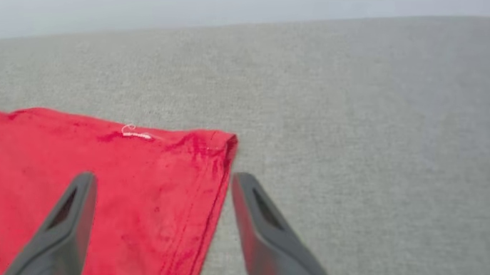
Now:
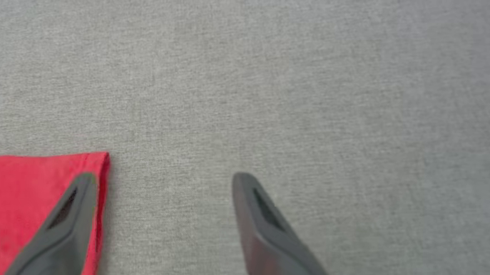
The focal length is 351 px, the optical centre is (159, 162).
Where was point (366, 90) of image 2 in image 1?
[482, 214]
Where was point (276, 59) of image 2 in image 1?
[387, 170]
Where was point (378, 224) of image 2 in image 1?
out of view
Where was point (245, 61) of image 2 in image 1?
[356, 167]
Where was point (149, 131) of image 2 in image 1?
hidden
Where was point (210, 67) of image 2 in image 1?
[320, 166]
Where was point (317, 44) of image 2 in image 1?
[428, 163]
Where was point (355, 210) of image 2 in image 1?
out of view
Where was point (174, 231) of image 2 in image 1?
out of view
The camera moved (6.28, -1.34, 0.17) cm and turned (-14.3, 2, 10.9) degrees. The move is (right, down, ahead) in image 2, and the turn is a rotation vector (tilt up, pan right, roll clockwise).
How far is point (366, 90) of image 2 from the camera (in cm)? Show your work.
In image 1: (482, 214)
Lens distortion: too large to triangulate
Depth ~ 20.8 cm
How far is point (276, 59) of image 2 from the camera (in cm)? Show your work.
In image 1: (387, 170)
Lens distortion: small
Corrected for the turn = (387, 170) rotated by (14.3, -2, -10.9) degrees = (368, 39)
Shift in x = 368 - 276 = 92 px
Pixels from centre = 368 - 159 = 209 px
Depth = (focal length * move right - pixels from centre * move ahead) / shift = (351 * 6.28 - 209 * 0.17) / 92 = (2204.28 - 35.53) / 92 = 2168.75 / 92 = 23.6 cm
